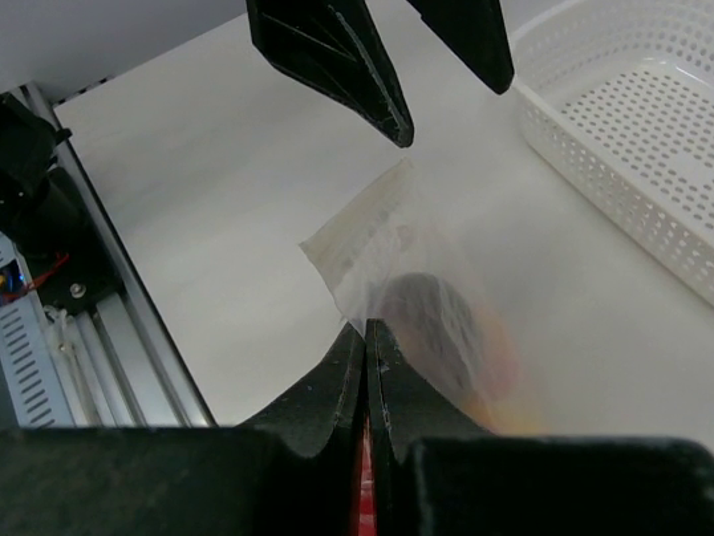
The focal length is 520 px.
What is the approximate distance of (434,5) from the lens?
0.237 metres

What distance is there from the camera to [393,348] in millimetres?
118

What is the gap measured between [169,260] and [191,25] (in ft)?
1.486

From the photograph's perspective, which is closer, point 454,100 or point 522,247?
point 522,247

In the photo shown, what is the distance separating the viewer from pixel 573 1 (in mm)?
480

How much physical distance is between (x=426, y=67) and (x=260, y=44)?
41.0cm

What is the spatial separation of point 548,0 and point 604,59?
15.0 centimetres

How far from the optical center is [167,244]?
0.511m

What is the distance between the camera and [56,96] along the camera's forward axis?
740mm

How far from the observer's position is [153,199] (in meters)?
0.548

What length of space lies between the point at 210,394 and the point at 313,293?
116mm

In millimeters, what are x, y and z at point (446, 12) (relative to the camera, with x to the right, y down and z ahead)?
(41, -117, 233)

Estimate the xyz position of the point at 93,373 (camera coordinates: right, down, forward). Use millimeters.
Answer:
(-224, 90, 451)

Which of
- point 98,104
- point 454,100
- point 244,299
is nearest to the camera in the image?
point 244,299

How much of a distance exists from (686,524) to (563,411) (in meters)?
0.367

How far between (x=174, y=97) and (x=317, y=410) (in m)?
0.637

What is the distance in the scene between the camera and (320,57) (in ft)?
0.724

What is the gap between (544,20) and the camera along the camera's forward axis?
47.2 centimetres

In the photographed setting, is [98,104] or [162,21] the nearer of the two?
[98,104]

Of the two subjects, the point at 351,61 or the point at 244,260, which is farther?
the point at 244,260

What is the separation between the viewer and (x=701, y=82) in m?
0.502

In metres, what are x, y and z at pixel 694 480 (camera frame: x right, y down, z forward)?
(0.021, 0.013, 0.032)

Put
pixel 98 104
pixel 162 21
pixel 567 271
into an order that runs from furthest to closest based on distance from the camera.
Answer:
pixel 162 21, pixel 98 104, pixel 567 271
